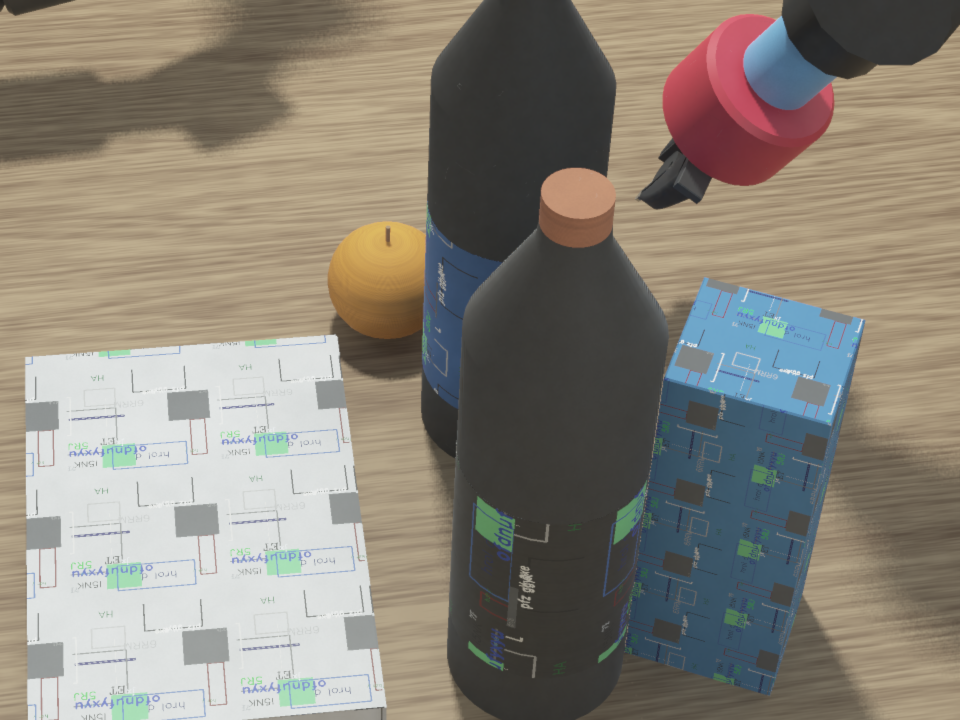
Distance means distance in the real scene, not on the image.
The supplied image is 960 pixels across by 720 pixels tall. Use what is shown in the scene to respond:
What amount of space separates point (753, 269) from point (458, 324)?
0.251m

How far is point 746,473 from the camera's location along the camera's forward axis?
3.389 feet

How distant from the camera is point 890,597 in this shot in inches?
46.71

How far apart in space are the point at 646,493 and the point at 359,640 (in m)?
0.174

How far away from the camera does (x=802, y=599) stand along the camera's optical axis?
118.3 centimetres

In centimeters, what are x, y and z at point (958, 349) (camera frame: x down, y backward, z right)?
(-0.6, -130.9, 27.1)

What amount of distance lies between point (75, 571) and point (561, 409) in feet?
1.035

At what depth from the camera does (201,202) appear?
1.368 m

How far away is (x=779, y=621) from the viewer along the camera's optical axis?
109.7 centimetres

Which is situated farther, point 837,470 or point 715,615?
point 837,470

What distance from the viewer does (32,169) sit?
1382 millimetres

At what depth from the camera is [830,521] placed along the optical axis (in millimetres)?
1219

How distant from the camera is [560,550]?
1024 millimetres

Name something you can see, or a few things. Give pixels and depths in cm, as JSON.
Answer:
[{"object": "box", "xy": [739, 482], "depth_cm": 103.9}]

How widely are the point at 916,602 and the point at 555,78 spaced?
340mm

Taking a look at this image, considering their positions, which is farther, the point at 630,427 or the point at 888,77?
the point at 888,77

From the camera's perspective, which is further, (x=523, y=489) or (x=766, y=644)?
(x=766, y=644)

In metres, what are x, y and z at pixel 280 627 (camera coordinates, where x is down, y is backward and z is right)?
(0.131, -1.131, -0.097)
